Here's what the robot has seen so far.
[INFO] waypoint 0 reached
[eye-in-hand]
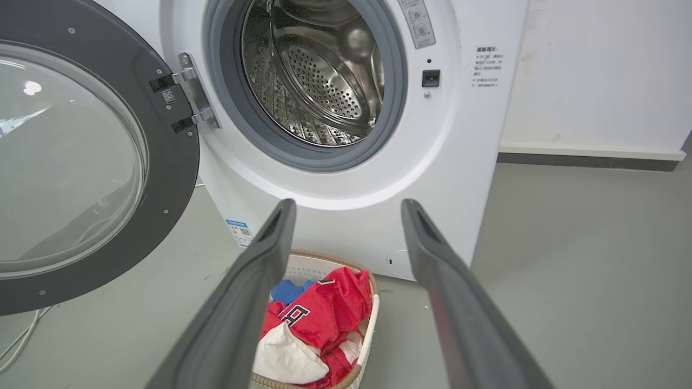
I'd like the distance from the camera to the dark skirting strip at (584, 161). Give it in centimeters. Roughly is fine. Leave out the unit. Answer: 90
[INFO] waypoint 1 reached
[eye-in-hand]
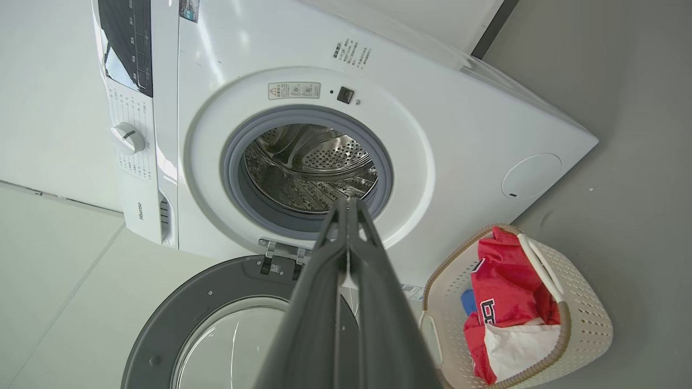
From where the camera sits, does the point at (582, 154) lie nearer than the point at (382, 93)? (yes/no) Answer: No
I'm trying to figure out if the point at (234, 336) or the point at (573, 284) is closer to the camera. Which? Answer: point at (573, 284)
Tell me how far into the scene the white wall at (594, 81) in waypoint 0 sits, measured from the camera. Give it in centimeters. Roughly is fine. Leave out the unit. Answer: 76
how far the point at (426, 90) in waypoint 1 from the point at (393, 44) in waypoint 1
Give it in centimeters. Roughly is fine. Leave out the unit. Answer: 9
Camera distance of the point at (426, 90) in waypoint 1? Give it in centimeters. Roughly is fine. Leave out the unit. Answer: 40
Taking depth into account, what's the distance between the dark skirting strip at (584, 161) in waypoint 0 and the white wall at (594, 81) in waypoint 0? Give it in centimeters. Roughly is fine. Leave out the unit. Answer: 28
